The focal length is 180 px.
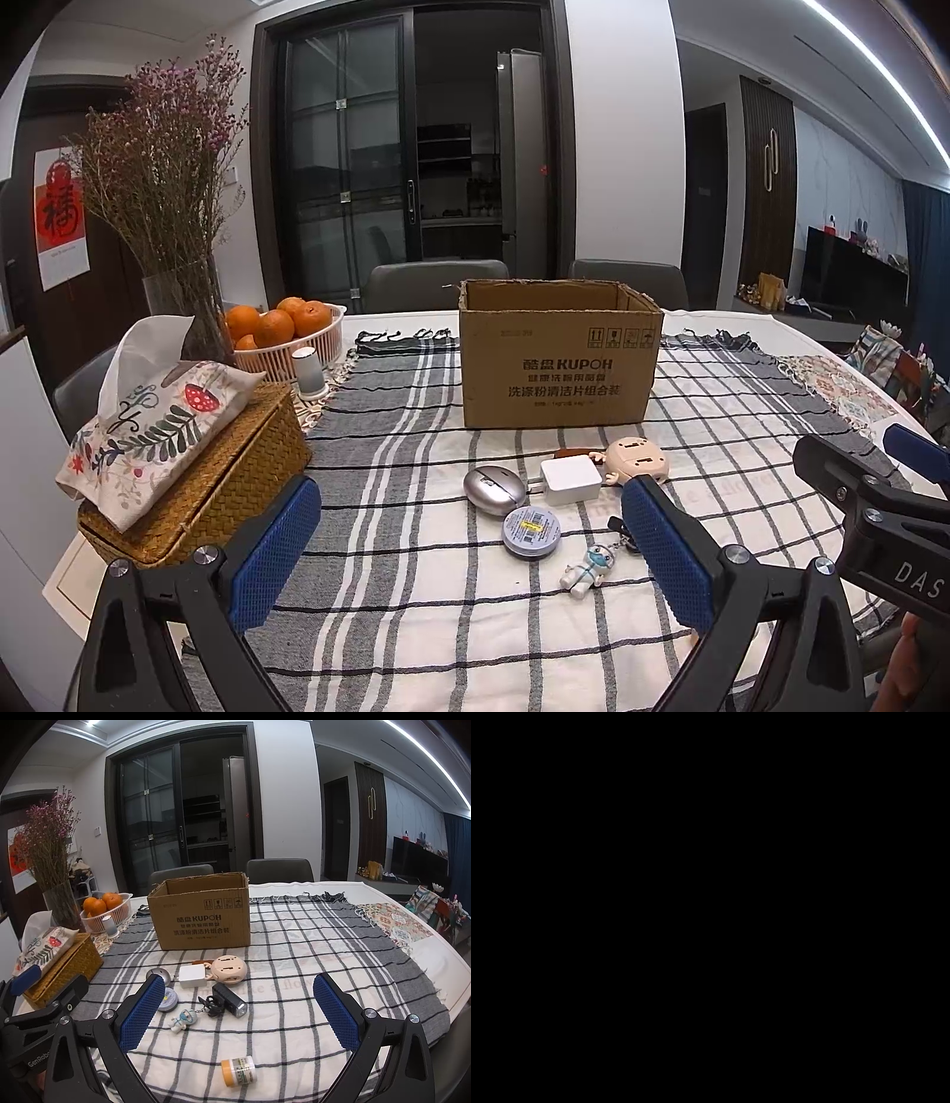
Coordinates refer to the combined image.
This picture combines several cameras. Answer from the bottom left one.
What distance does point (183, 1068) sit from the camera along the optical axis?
188 millimetres

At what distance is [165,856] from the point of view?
164.4cm

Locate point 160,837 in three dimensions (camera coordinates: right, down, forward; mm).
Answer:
(-770, -851, 1538)

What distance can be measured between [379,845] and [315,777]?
1.862 meters

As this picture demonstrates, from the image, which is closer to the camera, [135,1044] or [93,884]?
[135,1044]

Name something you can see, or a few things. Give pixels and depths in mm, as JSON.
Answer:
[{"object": "torch", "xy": [229, 1000], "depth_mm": 273}]

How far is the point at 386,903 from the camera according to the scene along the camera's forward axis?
0.616m

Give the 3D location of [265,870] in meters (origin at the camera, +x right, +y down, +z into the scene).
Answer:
(0.141, -0.272, 0.913)

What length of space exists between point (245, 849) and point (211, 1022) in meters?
1.766

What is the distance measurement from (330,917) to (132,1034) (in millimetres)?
592

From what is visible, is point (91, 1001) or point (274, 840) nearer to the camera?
point (91, 1001)

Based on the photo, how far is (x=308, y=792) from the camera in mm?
1277

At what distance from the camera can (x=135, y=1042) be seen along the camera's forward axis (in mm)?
65

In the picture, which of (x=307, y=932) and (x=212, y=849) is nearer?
(x=307, y=932)

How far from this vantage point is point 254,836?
1.514m

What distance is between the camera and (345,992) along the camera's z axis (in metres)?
0.286

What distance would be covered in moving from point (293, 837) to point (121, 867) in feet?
5.817

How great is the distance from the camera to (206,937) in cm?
42.0
